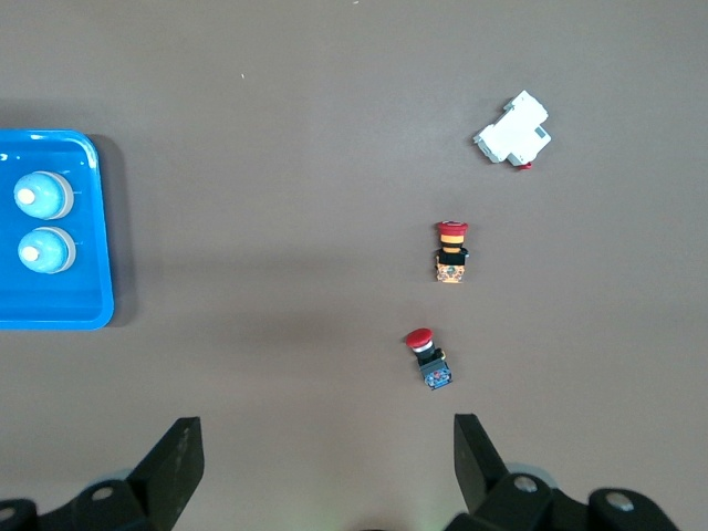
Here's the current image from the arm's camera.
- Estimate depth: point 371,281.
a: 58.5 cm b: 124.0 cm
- a: 58.5 cm
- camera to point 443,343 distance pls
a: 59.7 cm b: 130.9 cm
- a: 59.7 cm
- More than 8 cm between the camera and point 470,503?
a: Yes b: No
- a: Yes
